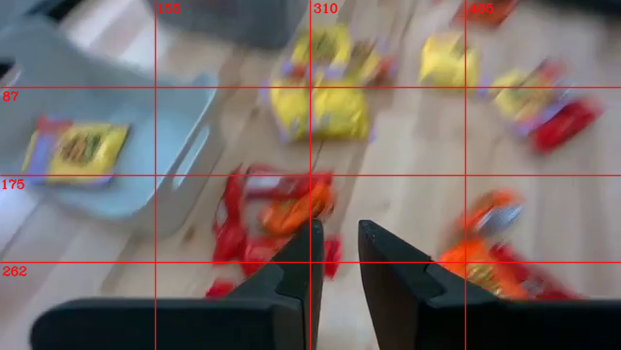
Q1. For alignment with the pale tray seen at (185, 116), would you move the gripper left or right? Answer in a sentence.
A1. The pale tray seen at (185, 116) lies to the gripper's left.

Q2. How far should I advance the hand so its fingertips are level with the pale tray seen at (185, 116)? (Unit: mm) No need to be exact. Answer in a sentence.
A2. The forward distance from the fingertips along the gripper's axis to the pale tray seen at (185, 116) is 232 millimeters.

